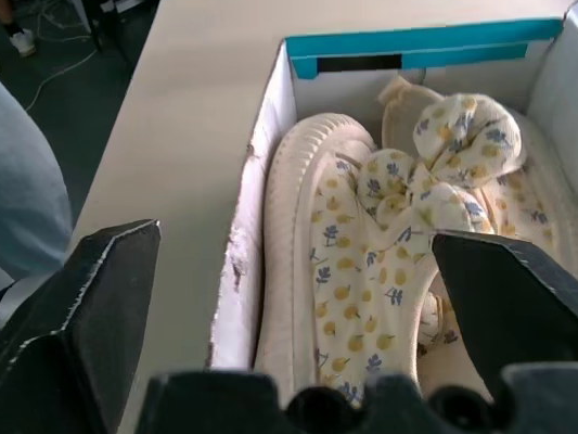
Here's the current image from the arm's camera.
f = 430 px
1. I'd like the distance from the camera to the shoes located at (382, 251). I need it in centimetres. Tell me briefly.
From the viewpoint of this photo, the shoes located at (382, 251) is 20.8 cm away.
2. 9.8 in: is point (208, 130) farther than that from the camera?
Yes.
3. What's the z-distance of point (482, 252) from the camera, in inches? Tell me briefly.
Looking through the camera, point (482, 252) is about 3.3 in away.
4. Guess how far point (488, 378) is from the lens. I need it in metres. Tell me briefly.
The distance from the camera to point (488, 378) is 0.078 m.
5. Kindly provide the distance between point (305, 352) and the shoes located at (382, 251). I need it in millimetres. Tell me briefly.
The distance of point (305, 352) from the shoes located at (382, 251) is about 60 mm.
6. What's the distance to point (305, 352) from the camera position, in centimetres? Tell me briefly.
The camera is separated from point (305, 352) by 18.8 cm.
